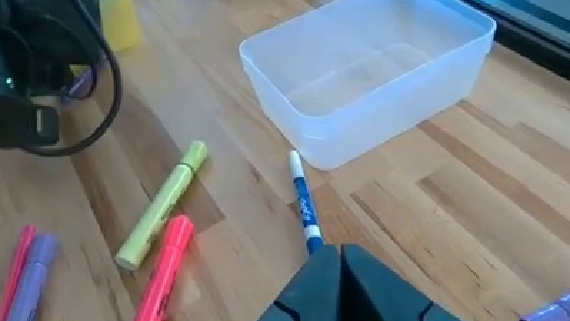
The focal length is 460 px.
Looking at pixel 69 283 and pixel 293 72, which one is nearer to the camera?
pixel 69 283

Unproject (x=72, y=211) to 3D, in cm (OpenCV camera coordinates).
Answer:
(-17.8, 4.3, 38.8)

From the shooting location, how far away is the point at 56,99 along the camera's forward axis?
50.0 cm

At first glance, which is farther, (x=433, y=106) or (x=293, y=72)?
(x=293, y=72)

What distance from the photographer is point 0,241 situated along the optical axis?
1.237 ft

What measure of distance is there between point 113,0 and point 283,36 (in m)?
0.216

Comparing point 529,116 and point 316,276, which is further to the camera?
point 529,116

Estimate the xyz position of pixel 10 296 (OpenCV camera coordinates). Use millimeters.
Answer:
(-197, 97, 330)

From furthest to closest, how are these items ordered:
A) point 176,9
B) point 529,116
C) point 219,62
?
point 176,9, point 219,62, point 529,116

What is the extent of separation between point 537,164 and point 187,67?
35.4cm

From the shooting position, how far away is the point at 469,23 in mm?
390

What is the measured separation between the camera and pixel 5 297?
1.085ft

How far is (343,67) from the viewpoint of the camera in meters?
0.460

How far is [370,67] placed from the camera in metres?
0.455

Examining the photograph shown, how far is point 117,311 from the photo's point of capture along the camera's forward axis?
0.319 m

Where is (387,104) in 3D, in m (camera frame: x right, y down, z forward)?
(0.079, -0.042, 0.351)

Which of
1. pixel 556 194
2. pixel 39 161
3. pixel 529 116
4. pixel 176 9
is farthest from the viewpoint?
pixel 176 9

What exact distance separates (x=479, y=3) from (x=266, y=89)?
26.7 centimetres

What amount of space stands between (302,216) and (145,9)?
0.407m

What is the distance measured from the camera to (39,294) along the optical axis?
327 mm

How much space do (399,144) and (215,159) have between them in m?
0.158

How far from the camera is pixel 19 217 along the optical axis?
1.287 feet

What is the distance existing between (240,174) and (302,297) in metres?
0.317
